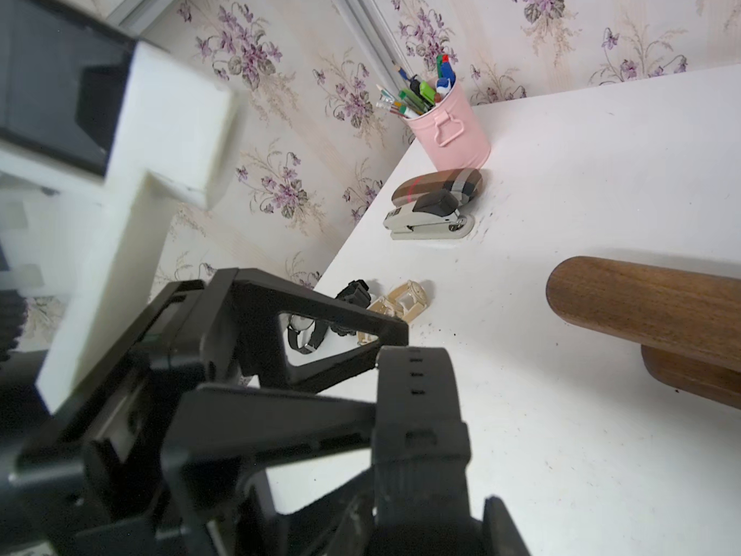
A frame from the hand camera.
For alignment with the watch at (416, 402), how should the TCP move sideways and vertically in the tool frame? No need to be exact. Move 0 cm left and 2 cm up to align with the watch at (416, 402).
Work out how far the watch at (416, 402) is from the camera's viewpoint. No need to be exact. Its depth is about 10 cm.
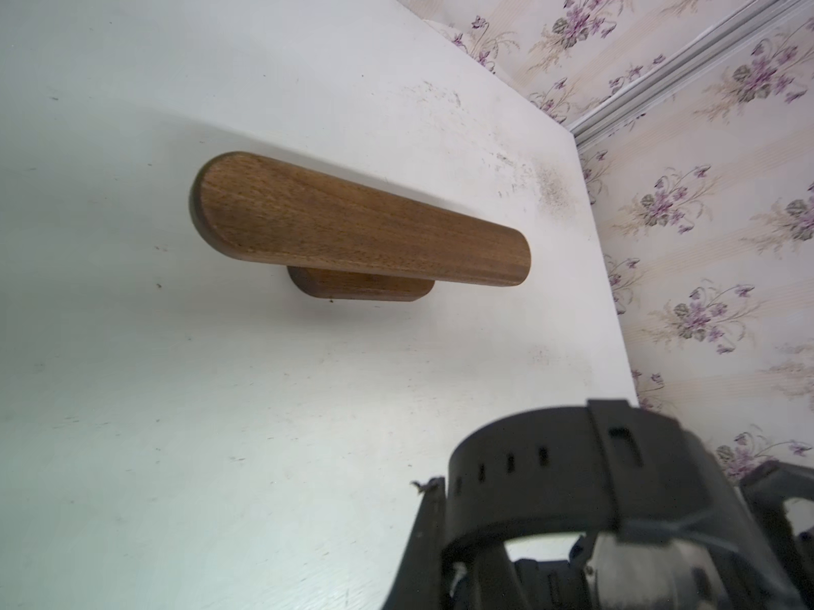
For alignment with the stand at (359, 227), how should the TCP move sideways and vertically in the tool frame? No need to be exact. Move 6 cm left and 3 cm up to align with the stand.
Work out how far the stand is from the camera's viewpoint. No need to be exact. Its depth is about 20 cm.
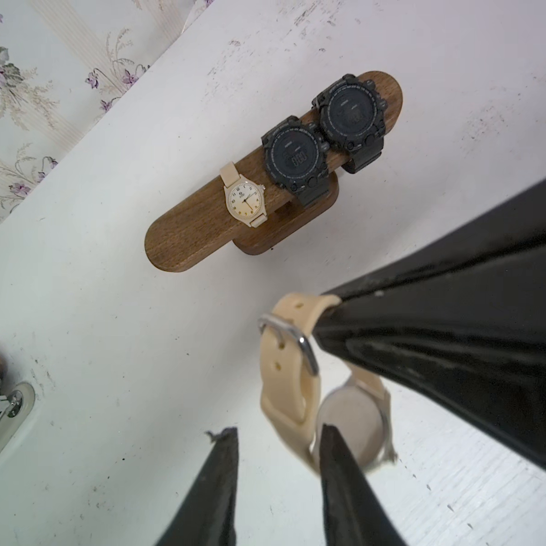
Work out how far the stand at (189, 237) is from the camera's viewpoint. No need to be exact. Its depth is about 27 cm.
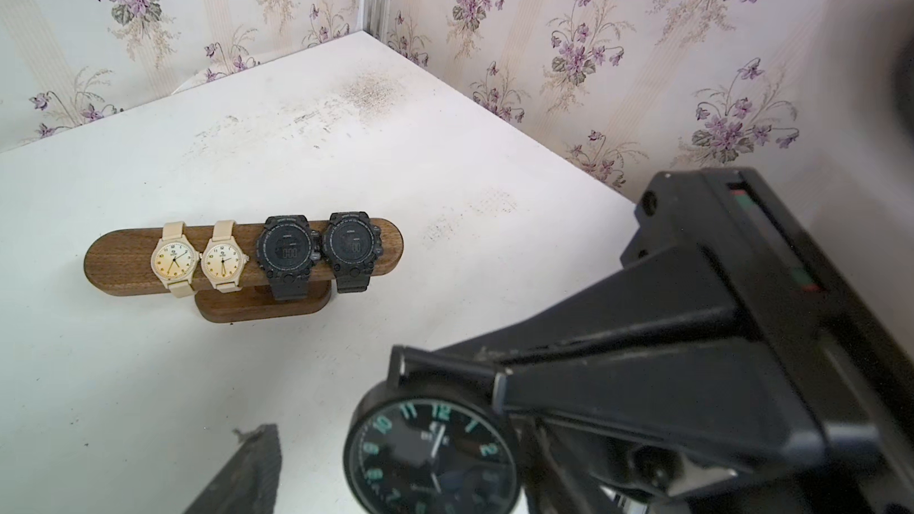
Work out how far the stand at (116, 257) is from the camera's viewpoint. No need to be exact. Its depth is about 30 cm.
